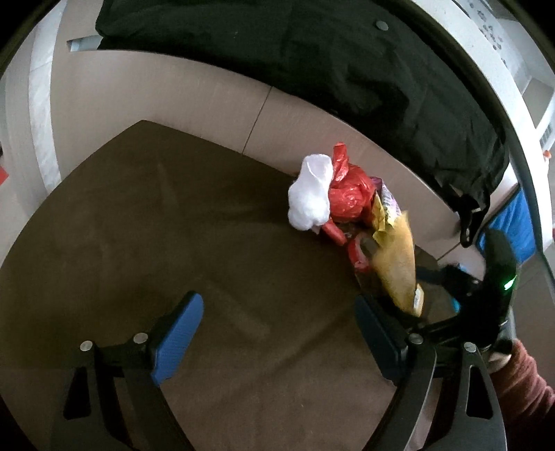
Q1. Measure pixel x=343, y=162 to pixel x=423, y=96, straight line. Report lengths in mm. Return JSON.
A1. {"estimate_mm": 133}

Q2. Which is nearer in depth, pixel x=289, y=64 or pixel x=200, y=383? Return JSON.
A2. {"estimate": "pixel x=200, y=383"}

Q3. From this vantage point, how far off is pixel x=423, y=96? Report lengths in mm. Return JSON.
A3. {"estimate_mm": 159}

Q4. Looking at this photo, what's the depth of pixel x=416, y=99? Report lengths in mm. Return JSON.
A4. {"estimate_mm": 164}

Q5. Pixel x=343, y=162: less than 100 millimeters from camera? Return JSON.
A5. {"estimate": false}

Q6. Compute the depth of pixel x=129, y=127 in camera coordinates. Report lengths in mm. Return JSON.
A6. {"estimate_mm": 205}

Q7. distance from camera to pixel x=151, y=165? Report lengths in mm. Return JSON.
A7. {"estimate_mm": 185}

